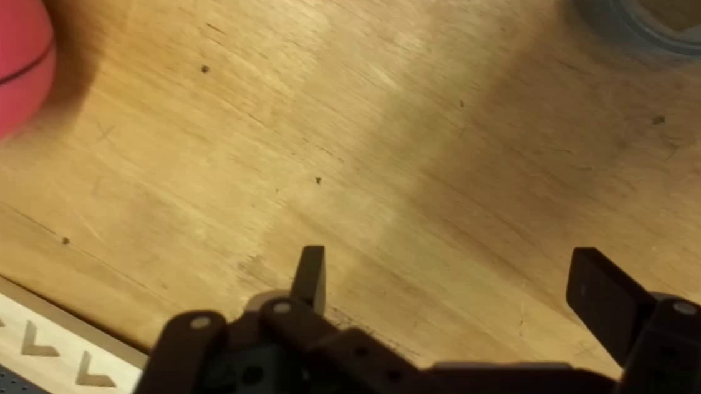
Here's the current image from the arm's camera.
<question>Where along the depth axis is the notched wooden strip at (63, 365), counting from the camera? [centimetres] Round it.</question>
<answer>Approximately 35 centimetres.</answer>
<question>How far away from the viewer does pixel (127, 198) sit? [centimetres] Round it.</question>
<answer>Approximately 31 centimetres.</answer>
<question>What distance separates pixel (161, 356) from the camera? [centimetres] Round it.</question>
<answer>Approximately 10 centimetres.</answer>
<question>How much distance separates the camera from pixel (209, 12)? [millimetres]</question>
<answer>Approximately 258 millimetres.</answer>
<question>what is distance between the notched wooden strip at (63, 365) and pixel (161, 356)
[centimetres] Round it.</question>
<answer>Approximately 32 centimetres.</answer>
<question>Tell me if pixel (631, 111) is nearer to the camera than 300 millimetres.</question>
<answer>Yes.</answer>
